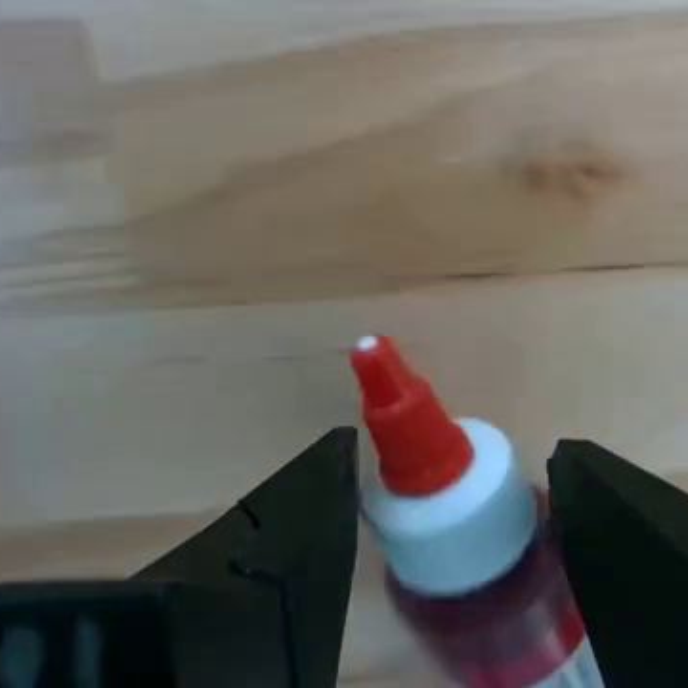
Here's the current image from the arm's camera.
Specify the displacement of the fingertips to the red cap, resolved along the gripper's left-right, up-down and forward-back axes. (Unit: centimeters) No need to be exact.
1 centimeter left, 1 centimeter up, 1 centimeter back
How far off is the red-capped food coloring bottle from whoever took this picture?
a) 10 centimeters
b) 17 centimeters
a
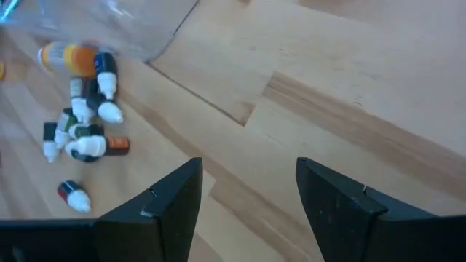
Specify the displacement of the fingertips to the orange-capped food coloring bottle at pixel (65,57), resolved along the gripper's left-right, up-down and forward-back axes.
a) 18 centimeters left, 4 centimeters up, 15 centimeters forward
b) 18 centimeters right, 4 centimeters up, 15 centimeters forward
c) 18 centimeters right, 4 centimeters down, 15 centimeters forward
d) 18 centimeters left, 4 centimeters down, 15 centimeters forward
a
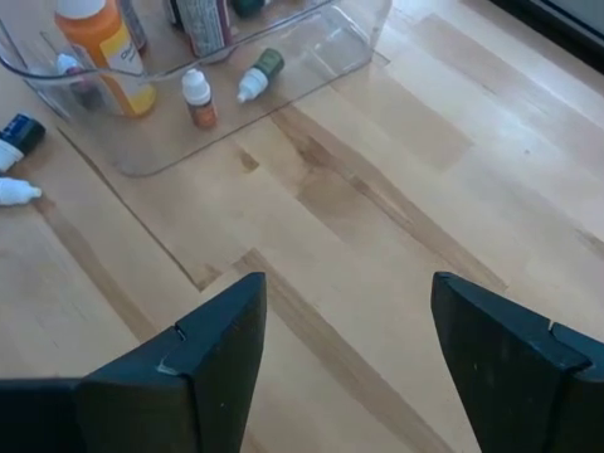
Specify the displacement of the fingertips to the orange bottle, resolved along the gripper's left-right, up-down and forward-back axes.
a) 14 centimeters right, 8 centimeters down, 16 centimeters forward
b) 14 centimeters right, 8 centimeters up, 16 centimeters forward
c) 14 centimeters left, 8 centimeters down, 16 centimeters forward
d) 14 centimeters left, 8 centimeters up, 16 centimeters forward
d
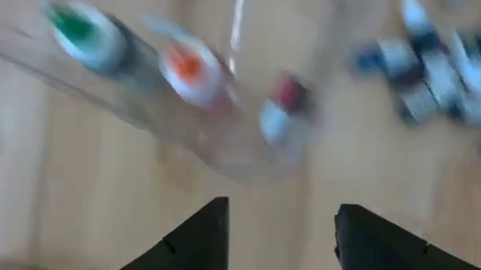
Specify the displacement of the fingertips to the green cap, resolved along the gripper's left-right, up-down and forward-back axes.
a) 10 centimeters left, 6 centimeters up, 8 centimeters forward
b) 10 centimeters right, 6 centimeters down, 8 centimeters forward
c) 10 centimeters left, 6 centimeters down, 8 centimeters forward
d) 10 centimeters right, 6 centimeters up, 8 centimeters forward
a
